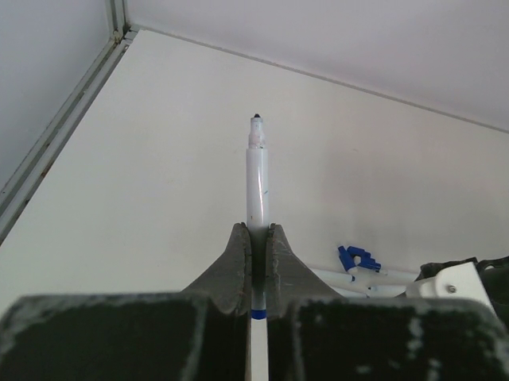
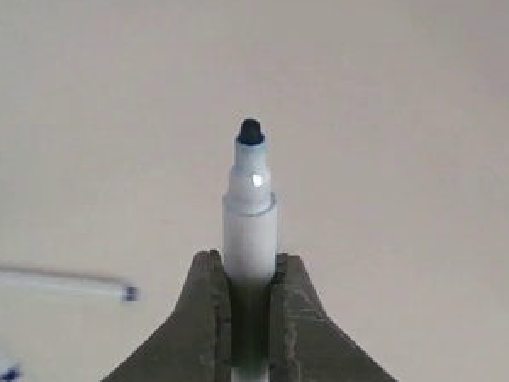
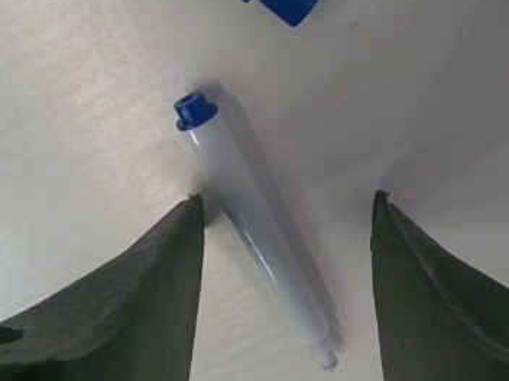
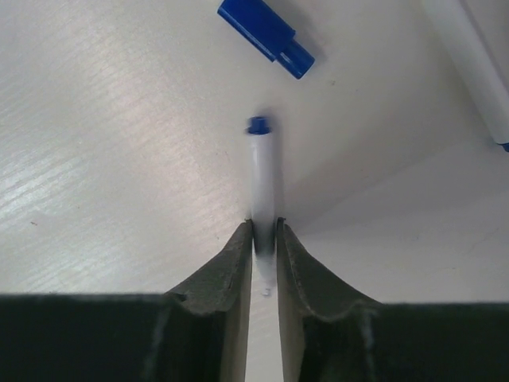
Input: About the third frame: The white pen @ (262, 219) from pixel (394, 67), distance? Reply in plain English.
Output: It's about 48 millimetres.
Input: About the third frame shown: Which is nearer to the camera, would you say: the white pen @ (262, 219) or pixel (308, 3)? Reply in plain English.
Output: Pixel (308, 3), it seems.
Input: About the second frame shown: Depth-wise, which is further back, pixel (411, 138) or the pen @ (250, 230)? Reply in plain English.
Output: That would be pixel (411, 138).
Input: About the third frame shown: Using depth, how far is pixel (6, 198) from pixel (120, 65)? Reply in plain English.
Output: I get 47 millimetres.
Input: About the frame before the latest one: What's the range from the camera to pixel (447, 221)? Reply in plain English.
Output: 148 millimetres or so.
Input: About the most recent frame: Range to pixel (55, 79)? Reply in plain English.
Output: The depth is 132 millimetres.
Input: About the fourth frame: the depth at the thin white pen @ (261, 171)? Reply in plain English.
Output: 136 millimetres or so.
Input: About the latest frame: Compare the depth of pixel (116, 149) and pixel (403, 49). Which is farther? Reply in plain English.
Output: Pixel (116, 149) is the more distant one.
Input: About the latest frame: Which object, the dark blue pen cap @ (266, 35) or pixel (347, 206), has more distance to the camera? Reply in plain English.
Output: The farther one is pixel (347, 206).
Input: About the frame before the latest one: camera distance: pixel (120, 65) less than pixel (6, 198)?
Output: Yes.
